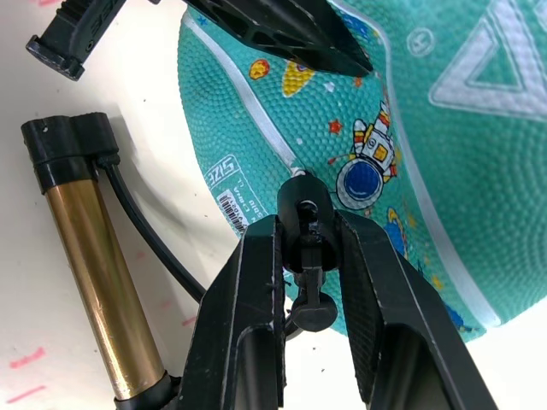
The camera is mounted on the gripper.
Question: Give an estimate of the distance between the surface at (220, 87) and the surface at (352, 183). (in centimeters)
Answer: 6.5

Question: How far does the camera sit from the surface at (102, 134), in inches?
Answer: 8.0

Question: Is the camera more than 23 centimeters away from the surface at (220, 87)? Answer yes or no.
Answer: No

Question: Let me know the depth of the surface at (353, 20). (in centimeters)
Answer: 9.8

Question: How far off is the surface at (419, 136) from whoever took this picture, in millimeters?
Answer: 90

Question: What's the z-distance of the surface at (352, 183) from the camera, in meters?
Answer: 0.123

